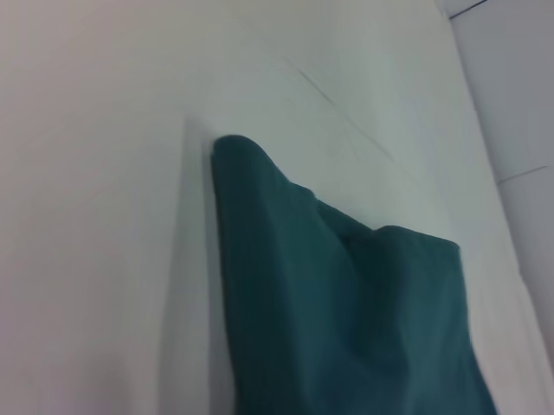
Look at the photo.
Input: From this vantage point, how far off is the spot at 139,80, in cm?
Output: about 25.4 cm
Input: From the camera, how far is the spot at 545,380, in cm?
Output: about 74.3 cm
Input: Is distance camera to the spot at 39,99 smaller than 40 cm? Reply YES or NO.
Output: YES
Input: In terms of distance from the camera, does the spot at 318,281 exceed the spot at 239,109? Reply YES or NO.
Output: NO
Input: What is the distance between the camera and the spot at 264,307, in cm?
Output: about 23.2 cm
